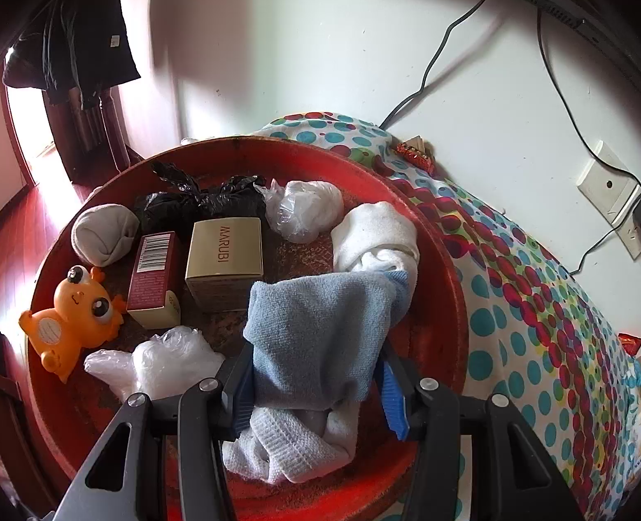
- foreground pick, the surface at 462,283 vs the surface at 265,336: the surface at 265,336
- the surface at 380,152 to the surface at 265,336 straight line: 29.4 cm
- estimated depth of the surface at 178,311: 14.9 cm
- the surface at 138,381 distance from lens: 8.9 cm
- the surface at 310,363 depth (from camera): 9.0 cm
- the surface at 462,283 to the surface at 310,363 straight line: 18.0 cm
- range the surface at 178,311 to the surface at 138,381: 6.5 cm
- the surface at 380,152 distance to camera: 30.7 cm
